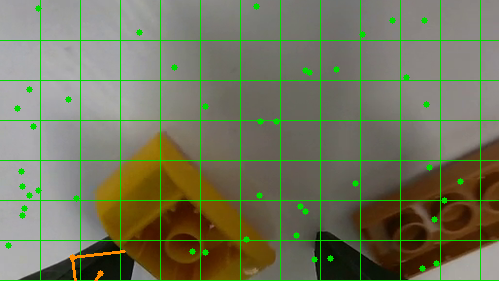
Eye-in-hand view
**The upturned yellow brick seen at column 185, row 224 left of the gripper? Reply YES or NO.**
YES

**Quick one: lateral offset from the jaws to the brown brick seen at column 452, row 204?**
right: 78 mm

